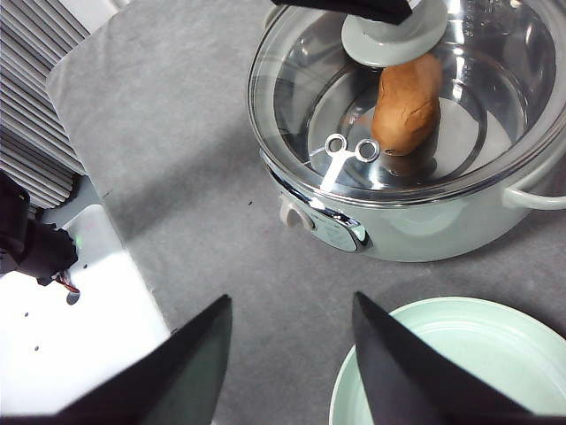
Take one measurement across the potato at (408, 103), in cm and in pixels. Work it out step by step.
Real size ≈ 5.2 cm
Endpoints: (377, 98), (439, 109)
Size in pixels = √((439 - 377)² + (109 - 98)²) = 63 px
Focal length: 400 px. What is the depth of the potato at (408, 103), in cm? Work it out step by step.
Distance from the camera = focal length × real size / size in pixels = 400 × 5.2 / 63 = 33.0 cm
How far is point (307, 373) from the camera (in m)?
0.363
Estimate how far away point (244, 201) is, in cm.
46.0
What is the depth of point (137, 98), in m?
0.595
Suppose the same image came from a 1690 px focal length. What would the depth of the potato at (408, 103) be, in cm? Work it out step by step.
Distance from the camera = focal length × real size / size in pixels = 1690 × 5.2 / 63 = 139.5 cm
